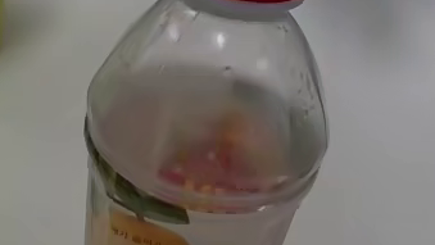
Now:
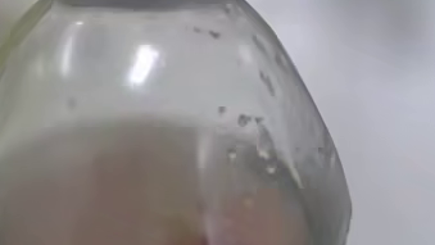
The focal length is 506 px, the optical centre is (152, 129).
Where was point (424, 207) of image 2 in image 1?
[390, 177]
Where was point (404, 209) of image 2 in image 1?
[374, 178]
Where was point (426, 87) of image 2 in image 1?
[398, 80]
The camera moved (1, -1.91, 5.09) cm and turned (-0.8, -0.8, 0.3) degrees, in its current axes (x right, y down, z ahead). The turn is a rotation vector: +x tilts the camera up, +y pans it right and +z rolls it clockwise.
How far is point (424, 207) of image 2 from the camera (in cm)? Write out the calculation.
Match in image 1: (390, 177)
Lens distortion: small
Without the rotation = (390, 177) rotated by (0.8, 0.8, -0.3) degrees = (399, 169)
Disparity in y = 169 - 207 = -38 px
Pixels from centre = 169 - 129 = 40 px
Depth = (focal length · move down - pixels from centre · move ahead) / disparity = (506 · (-1.91) - 40 · 5.09) / (-38) = (-966.46 - 203.6) / (-38) = -1170.06 / (-38) = 30.8 cm
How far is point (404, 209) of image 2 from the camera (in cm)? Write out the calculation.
Match in image 1: (374, 178)
Lens distortion: small
Without the rotation = (374, 178) rotated by (0.8, 0.8, -0.3) degrees = (382, 170)
Disparity in y = 170 - 209 = -39 px
Pixels from centre = 170 - 129 = 41 px
Depth = (focal length · move down - pixels from centre · move ahead) / disparity = (506 · (-1.91) - 41 · 5.09) / (-39) = (-966.46 - 208.69) / (-39) = -1175.15 / (-39) = 30.1 cm
